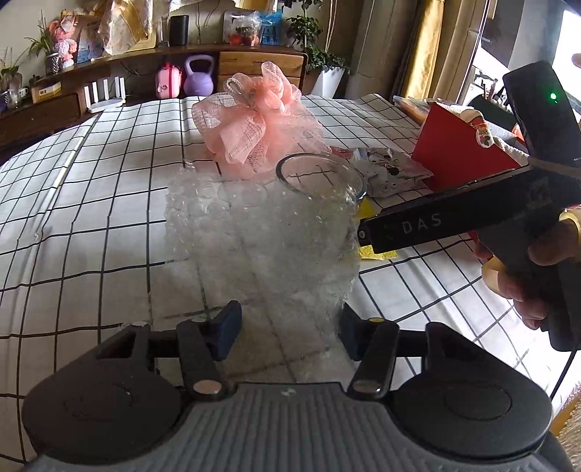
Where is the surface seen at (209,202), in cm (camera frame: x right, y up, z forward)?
(-6.7, 3.3, 22.5)

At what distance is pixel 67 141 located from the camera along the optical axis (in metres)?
0.298

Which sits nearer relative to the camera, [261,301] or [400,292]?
[261,301]

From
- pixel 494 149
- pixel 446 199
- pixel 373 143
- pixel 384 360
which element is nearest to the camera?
pixel 384 360

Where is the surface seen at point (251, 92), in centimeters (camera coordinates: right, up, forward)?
(-3.7, 15.0, 24.4)

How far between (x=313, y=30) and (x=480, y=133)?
1.601m

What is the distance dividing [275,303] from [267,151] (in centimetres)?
15.9

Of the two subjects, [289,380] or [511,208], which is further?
[289,380]

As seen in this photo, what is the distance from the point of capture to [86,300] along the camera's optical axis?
0.490 ft

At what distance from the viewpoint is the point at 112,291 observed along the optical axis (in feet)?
0.525

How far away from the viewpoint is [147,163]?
273mm

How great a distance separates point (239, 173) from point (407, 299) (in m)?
0.195

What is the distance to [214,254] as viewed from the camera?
190 millimetres

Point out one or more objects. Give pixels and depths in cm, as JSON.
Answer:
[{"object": "bubble wrap", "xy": [254, 247], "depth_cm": 19.6}]

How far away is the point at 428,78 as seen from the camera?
1.316m

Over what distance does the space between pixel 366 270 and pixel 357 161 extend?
0.494 feet

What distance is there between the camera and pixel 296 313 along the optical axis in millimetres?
170

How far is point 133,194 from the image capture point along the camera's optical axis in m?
0.232
